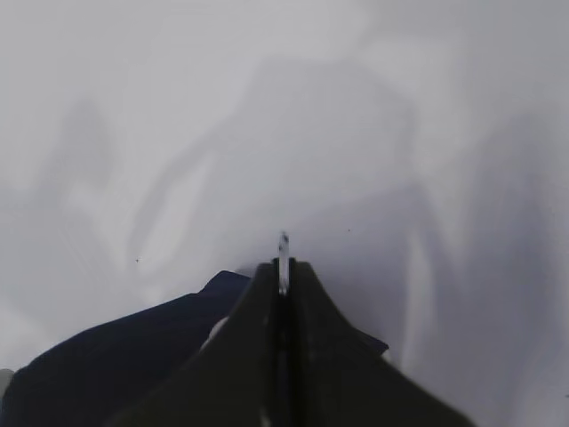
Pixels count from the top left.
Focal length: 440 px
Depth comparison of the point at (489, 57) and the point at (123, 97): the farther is the point at (123, 97).
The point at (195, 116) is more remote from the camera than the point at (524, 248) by 7.3 cm.
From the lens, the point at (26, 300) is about 37.1 cm away.
